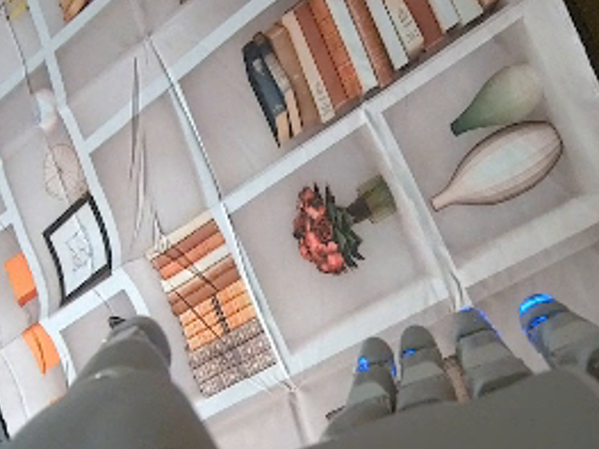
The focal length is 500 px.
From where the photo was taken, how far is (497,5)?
0.497 metres

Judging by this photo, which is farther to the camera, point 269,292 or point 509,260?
point 269,292

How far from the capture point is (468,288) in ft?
1.672

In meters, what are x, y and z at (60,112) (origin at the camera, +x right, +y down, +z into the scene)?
(-0.322, -0.135, 0.686)

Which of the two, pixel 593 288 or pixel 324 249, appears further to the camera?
pixel 324 249

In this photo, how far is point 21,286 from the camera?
2.279ft

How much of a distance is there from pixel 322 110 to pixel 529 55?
0.202 metres

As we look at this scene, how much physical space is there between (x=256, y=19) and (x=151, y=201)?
0.763ft

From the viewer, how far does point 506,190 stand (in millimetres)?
500

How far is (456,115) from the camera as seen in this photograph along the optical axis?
0.516 metres

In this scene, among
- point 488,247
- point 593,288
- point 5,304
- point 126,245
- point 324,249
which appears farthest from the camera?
point 5,304

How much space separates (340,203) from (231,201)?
128 millimetres

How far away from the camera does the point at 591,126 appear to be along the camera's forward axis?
18.78 inches

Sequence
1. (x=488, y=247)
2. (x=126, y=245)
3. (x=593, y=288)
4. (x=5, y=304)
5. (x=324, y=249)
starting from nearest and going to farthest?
1. (x=593, y=288)
2. (x=488, y=247)
3. (x=324, y=249)
4. (x=126, y=245)
5. (x=5, y=304)

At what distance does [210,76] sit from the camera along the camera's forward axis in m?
0.614

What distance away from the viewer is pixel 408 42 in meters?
0.530

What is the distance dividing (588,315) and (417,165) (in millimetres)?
203

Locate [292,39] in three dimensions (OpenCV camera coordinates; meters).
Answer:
(-0.009, -0.185, 0.580)

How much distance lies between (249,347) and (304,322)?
0.239 ft

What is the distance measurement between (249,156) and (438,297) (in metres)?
0.253

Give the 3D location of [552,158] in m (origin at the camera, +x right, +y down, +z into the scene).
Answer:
(0.235, -0.054, 0.487)

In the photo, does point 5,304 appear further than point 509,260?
Yes

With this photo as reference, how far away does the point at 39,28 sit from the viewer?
28.21 inches
